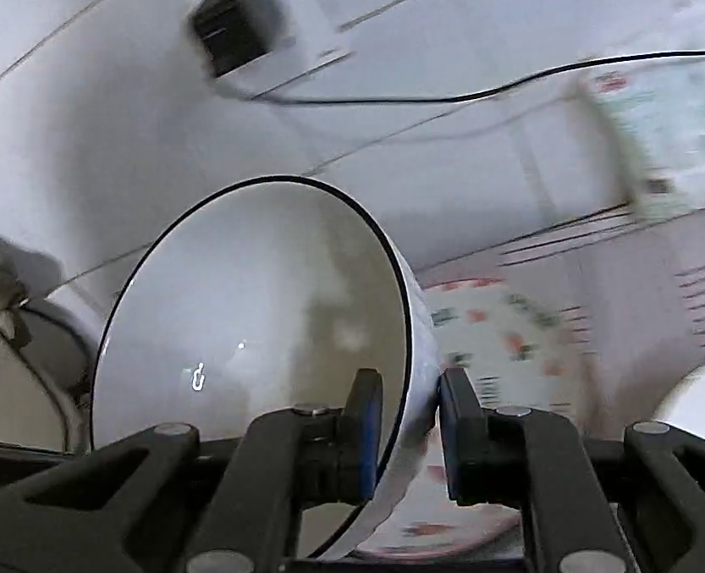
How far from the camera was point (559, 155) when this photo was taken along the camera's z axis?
45.6cm

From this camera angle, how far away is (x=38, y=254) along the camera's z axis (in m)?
0.580

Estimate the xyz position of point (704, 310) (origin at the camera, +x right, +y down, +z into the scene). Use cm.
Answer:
(23.1, 1.9, 37.1)

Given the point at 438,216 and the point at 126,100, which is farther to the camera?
the point at 438,216

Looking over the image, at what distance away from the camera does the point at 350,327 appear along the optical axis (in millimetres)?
176

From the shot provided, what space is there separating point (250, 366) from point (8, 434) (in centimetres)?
45.2

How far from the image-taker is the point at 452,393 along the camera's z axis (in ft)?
0.387

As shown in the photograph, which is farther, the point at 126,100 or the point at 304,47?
the point at 126,100

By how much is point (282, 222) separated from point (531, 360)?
0.846 feet

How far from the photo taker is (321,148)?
1.548 feet

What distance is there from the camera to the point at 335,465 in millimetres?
93

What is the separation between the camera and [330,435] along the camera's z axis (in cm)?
10.0

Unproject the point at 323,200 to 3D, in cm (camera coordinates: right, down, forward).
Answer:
(-0.8, -2.3, 16.6)

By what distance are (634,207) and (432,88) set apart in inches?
7.41

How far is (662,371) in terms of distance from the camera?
362mm

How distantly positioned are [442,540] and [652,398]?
0.154 m

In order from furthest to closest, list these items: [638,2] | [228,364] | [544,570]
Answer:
[638,2] → [228,364] → [544,570]

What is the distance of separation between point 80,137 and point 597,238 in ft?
1.392

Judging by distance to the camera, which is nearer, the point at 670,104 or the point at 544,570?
the point at 544,570

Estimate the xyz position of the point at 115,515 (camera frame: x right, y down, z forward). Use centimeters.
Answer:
(-2.8, 2.7, 6.7)

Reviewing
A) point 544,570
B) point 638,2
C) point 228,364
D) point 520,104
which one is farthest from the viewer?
point 520,104

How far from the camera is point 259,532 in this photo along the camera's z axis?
6.6cm

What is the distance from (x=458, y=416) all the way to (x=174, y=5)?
15.27 inches
